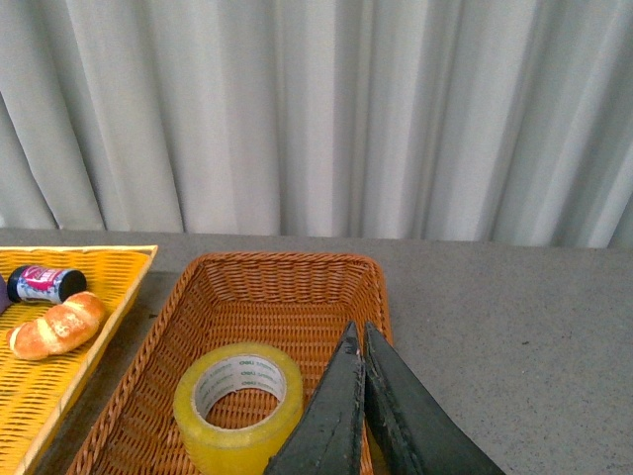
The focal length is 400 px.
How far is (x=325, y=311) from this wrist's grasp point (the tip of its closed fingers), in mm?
403

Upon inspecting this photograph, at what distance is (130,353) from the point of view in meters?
0.46

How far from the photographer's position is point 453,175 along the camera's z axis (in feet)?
2.12

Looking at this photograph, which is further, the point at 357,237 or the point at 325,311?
the point at 357,237

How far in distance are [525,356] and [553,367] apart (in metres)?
0.03

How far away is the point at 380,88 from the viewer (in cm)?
59.1

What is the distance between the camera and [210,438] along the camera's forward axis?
0.30 metres

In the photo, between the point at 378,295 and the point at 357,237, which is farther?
the point at 357,237

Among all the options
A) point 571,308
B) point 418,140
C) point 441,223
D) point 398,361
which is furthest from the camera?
point 441,223

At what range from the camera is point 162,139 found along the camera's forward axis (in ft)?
2.03

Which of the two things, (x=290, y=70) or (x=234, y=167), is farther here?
(x=234, y=167)

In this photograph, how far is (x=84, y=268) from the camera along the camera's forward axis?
1.768ft

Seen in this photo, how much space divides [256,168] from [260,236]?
0.13 m

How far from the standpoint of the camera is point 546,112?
0.59 m

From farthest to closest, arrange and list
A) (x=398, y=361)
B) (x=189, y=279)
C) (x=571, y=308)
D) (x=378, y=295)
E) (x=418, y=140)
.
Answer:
(x=418, y=140) > (x=571, y=308) > (x=189, y=279) > (x=378, y=295) > (x=398, y=361)

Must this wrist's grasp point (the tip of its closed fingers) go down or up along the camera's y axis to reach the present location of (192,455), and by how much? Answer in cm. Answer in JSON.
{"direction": "down", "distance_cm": 15.2}

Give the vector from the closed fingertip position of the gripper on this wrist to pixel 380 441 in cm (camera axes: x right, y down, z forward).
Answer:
(0.5, 1.7, -2.4)

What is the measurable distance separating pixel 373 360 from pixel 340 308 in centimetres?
42.8

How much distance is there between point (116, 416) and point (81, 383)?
0.08 meters

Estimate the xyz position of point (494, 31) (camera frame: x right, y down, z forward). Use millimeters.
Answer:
(239, -285, 526)

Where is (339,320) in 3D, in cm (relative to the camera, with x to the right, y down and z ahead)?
(2.8, 9.5, 48.3)

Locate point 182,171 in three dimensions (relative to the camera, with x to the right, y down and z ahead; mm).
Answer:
(-224, -118, 654)

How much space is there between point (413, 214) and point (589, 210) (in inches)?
11.41

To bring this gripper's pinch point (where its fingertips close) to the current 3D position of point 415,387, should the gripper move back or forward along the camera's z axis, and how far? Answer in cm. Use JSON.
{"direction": "back", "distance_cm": 2.6}

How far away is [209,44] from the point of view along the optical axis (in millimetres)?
530

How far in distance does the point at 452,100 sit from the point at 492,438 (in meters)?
0.47

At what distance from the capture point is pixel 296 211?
27.40 inches
